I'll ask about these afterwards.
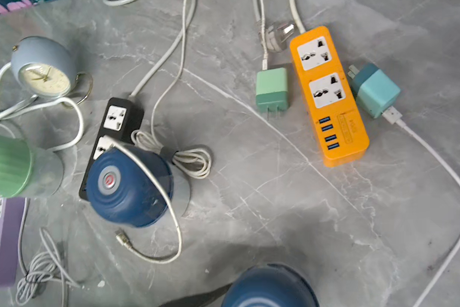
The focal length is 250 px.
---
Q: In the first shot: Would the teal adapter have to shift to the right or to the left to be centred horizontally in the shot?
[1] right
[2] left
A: 2
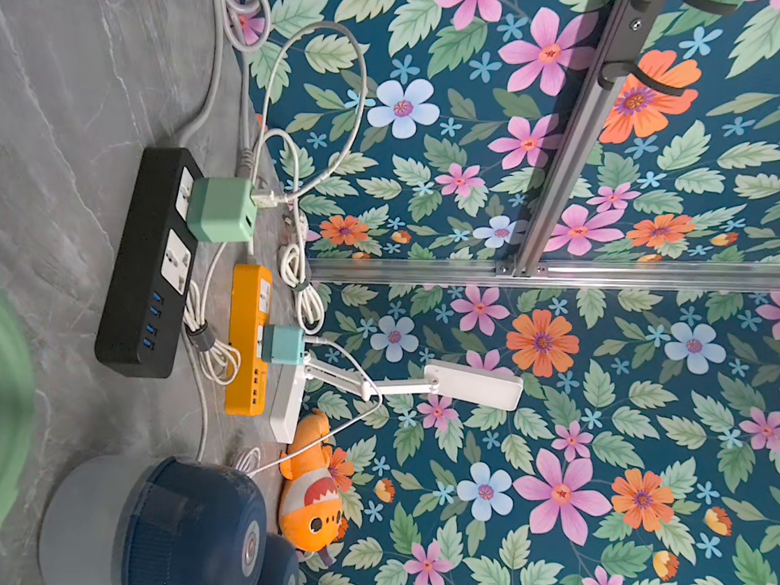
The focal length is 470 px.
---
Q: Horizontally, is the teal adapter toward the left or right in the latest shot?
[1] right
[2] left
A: 2
